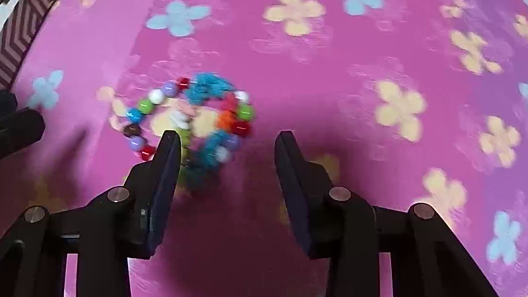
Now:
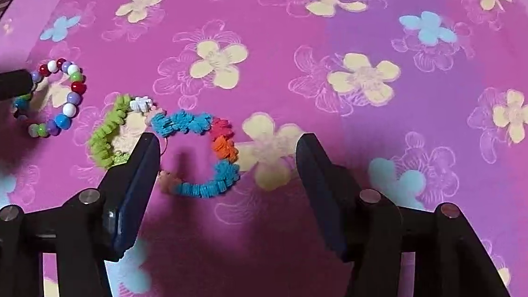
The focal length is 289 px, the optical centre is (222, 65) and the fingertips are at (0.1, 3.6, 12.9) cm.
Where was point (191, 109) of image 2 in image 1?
[383, 160]
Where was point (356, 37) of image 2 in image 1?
[495, 100]
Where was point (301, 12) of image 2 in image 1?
[459, 65]
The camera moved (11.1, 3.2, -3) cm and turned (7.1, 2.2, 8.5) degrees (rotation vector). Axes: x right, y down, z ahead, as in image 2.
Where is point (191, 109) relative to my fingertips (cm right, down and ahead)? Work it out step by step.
Same point in image 1: (383, 160)
Lens distortion: too large to triangulate
Depth by eye: about 16.6 cm
Right of the camera = (x - centre x) * depth / focal length = (191 - 222) * 16.6 / 289 = -1.8 cm
Down from the camera = (y - centre y) * depth / focal length = (109 - 65) * 16.6 / 289 = 2.5 cm
Offset = (right, down, depth) - fingertips = (-1.8, 2.5, 16.6) - (0.1, 3.6, 12.9) = (-1.9, -1.1, 3.7) cm
Would closing now pinch that exact spot? no
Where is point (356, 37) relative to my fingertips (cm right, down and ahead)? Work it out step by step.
Same point in image 1: (495, 100)
Lens distortion: too large to triangulate
Depth by eye: about 17.5 cm
Right of the camera: about 8.8 cm
Down from the camera: about -1.9 cm
Offset = (right, down, depth) - fingertips = (8.8, -1.9, 17.5) - (0.1, 3.6, 12.9) = (8.7, -5.5, 4.6) cm
Would closing now pinch that exact spot? no
